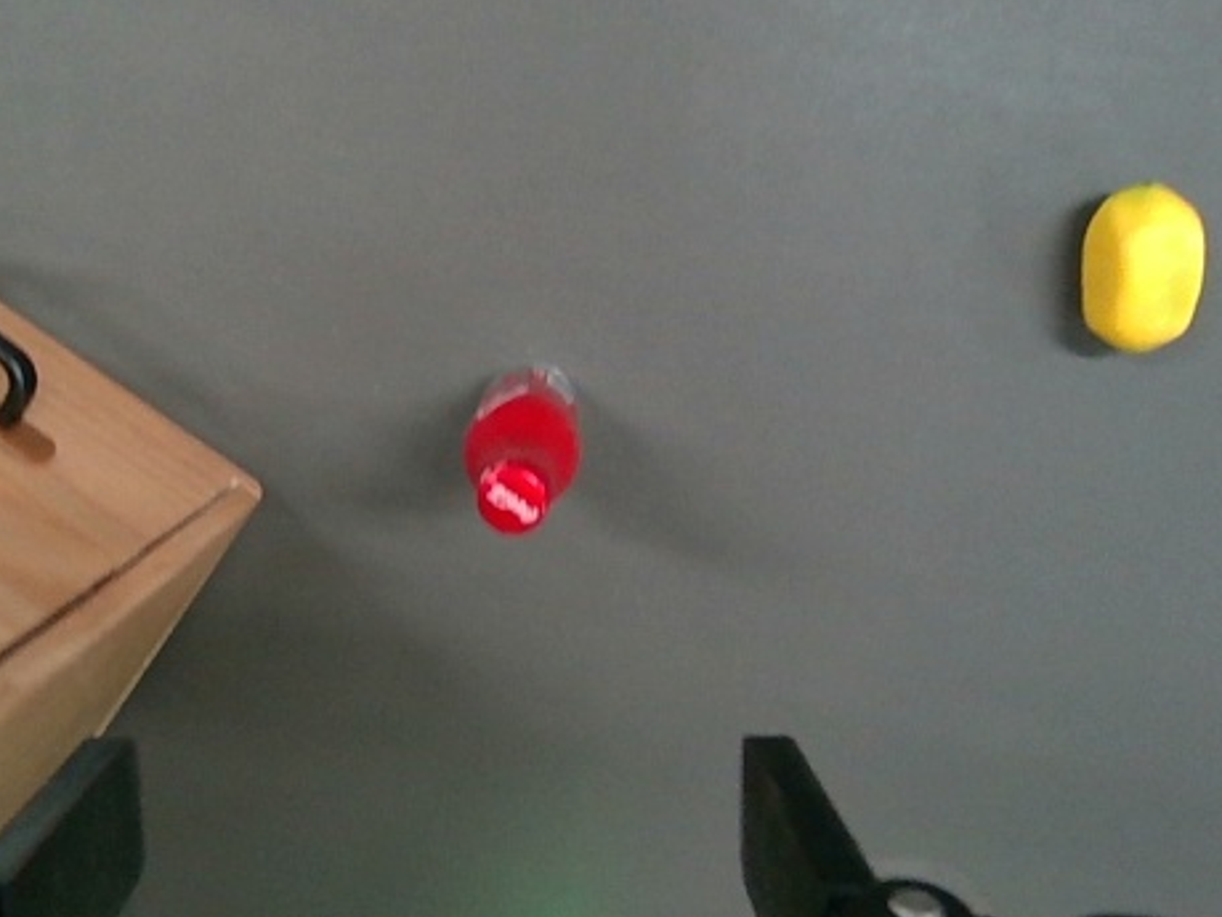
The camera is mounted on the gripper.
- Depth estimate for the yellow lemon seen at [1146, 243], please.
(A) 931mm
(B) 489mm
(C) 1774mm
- (B)
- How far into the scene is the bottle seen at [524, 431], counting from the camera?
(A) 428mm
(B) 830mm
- (A)
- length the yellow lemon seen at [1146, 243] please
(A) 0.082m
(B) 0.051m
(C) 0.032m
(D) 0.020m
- (A)
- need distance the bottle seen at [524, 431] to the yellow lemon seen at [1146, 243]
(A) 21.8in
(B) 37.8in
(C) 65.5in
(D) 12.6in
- (D)
